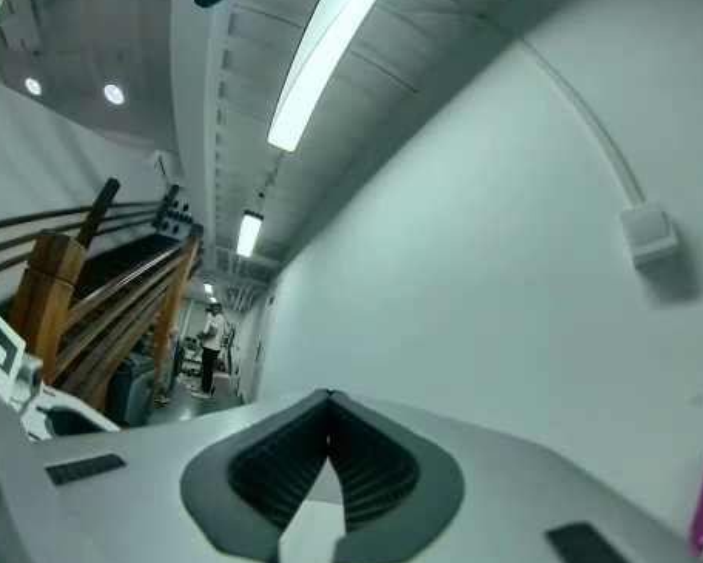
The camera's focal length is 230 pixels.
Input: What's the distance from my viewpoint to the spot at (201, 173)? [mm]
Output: 1656 millimetres
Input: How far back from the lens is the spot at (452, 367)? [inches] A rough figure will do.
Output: 22 inches
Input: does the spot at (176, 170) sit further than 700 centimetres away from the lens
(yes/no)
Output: no
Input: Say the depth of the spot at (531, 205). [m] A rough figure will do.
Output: 0.47 metres
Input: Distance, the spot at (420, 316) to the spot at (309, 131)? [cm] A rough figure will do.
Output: 149 centimetres
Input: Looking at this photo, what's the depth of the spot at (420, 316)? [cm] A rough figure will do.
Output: 72 centimetres
